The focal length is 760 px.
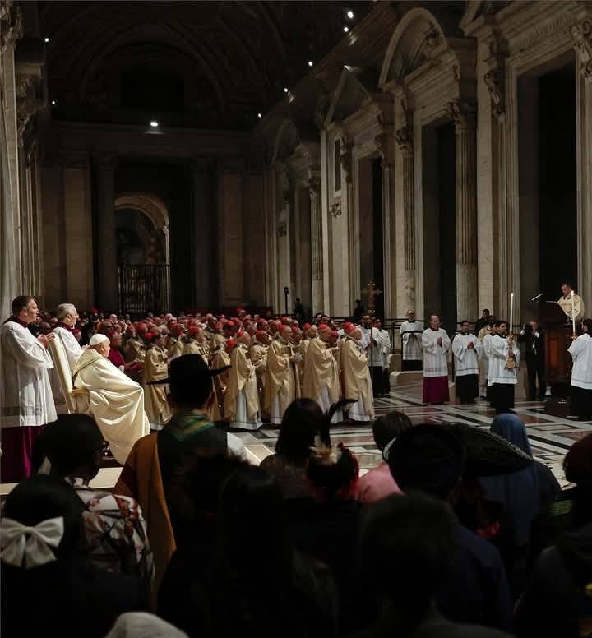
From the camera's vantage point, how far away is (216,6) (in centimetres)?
3272

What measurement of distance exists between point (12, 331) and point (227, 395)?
5865 mm

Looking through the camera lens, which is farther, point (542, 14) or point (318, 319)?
point (318, 319)

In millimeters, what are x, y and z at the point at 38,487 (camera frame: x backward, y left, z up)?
(-2312, 786, -515)

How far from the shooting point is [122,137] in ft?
109

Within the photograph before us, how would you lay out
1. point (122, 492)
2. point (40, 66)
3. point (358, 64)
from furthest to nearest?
1. point (358, 64)
2. point (40, 66)
3. point (122, 492)

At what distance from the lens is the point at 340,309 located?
2572 cm

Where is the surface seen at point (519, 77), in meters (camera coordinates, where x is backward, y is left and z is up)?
(-16.31, -4.80, 5.19)

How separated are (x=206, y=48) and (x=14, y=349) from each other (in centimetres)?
3109

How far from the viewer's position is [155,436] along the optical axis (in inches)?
129

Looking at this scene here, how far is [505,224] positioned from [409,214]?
4458 mm

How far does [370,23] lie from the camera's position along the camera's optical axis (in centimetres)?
2181

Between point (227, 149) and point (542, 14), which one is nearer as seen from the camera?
point (542, 14)

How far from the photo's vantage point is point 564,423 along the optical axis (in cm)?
1147

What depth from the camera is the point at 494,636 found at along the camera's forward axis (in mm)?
1492

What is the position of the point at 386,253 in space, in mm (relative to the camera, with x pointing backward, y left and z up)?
(-22406, -2685, 1932)

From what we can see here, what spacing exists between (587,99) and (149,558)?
44.4ft

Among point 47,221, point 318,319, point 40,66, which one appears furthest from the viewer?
point 47,221

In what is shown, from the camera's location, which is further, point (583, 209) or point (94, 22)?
point (94, 22)

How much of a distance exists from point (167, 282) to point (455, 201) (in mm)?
21477

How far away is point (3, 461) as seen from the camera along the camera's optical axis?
6.97 meters

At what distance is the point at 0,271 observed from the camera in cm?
603

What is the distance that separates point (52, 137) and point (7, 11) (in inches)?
862
